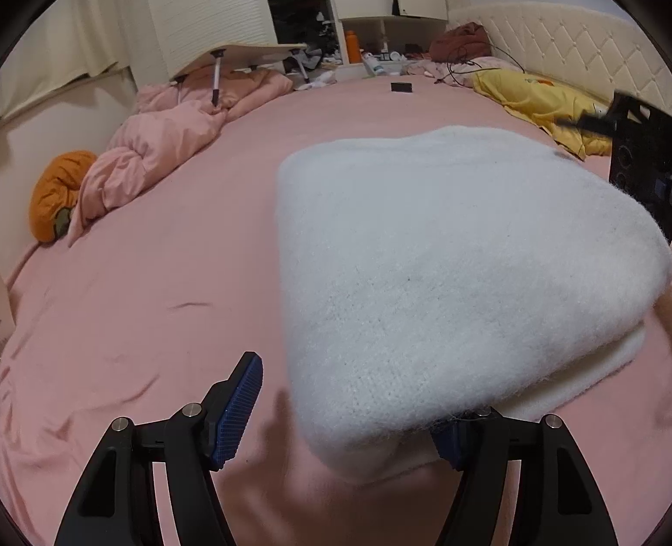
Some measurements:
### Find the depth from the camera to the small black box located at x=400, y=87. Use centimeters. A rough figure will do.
Roughly 70 cm.

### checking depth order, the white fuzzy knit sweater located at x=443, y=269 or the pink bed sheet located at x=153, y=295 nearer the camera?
The white fuzzy knit sweater.

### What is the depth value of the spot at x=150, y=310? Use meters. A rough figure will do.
Roughly 0.20 m.

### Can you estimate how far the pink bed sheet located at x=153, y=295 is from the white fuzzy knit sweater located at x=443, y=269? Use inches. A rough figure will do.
Roughly 10 in.

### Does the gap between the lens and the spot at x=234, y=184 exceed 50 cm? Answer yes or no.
No.

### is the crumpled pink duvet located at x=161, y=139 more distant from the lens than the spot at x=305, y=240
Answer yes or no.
Yes.

